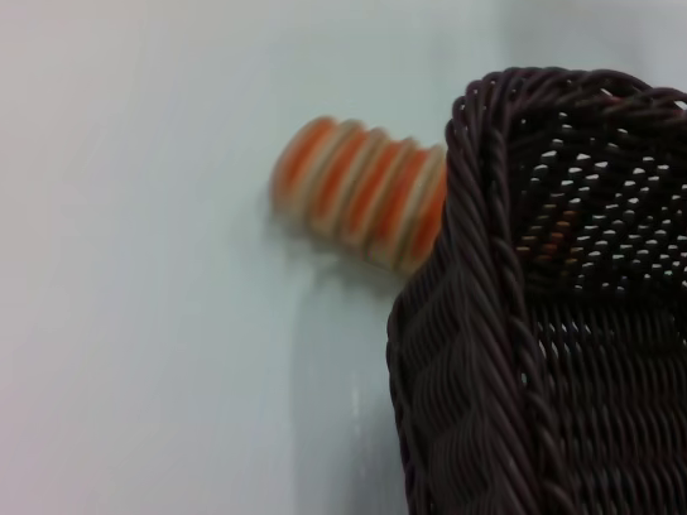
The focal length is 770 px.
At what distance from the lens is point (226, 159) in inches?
13.18

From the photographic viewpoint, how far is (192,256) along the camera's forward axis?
0.314 m

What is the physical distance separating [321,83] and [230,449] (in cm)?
17.1

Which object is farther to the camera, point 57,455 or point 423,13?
point 423,13

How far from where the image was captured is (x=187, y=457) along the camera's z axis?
283 millimetres

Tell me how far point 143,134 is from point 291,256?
8.5cm

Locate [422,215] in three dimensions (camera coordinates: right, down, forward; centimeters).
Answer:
(3.1, -1.6, 29.7)

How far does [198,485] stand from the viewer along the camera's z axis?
279 mm

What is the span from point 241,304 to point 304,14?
15.3cm

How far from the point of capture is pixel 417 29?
1.242 ft

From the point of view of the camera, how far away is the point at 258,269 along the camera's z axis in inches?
12.43

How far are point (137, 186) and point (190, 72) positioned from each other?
0.205 feet

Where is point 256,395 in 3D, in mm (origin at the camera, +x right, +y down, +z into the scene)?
(-33, 53, 295)

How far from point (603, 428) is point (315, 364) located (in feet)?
0.365

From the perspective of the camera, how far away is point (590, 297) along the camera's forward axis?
0.316 m

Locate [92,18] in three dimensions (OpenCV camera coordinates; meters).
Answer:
(-0.115, -0.110, 0.354)

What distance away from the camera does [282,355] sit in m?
0.303

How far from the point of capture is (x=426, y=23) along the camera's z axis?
381 millimetres

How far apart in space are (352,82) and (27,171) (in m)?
0.149
